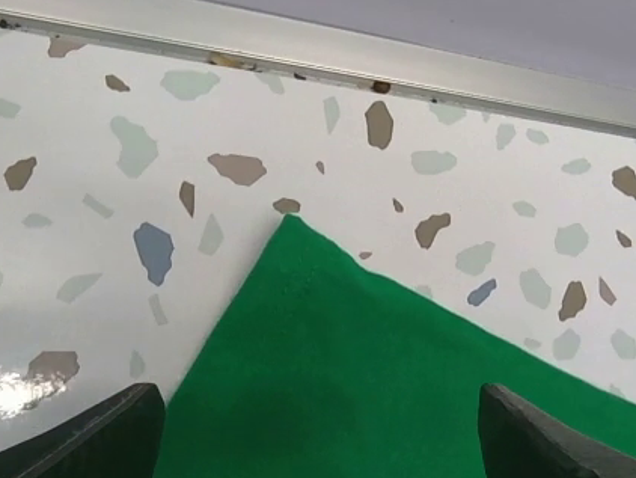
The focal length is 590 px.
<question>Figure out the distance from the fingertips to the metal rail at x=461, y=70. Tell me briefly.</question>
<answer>About 17.7 cm.</answer>
